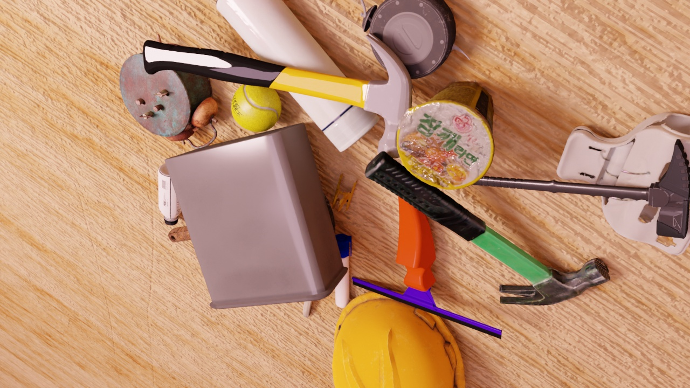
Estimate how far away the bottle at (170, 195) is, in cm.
83.3
